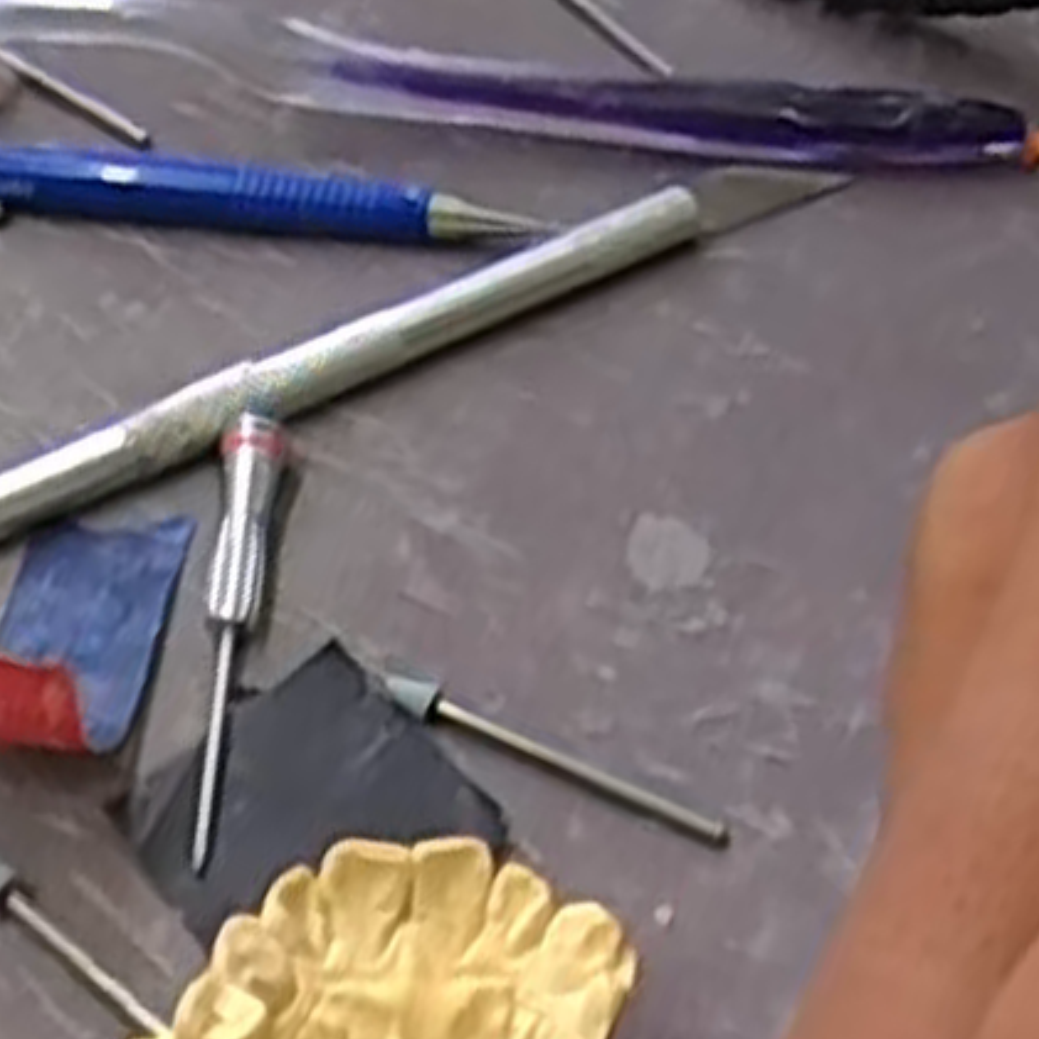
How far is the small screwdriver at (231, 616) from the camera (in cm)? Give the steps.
Edge pixels: (260, 414), (204, 873)
Actual size across the view ≈ 5.6 cm
Size in pixels = √((260 − 204)² + (873 − 414)²) = 462 px
Focal length ≈ 1920 px
Distance = focal length × actual size / size in pixels = 1920 × 5.6 / 462 = 23.3 cm
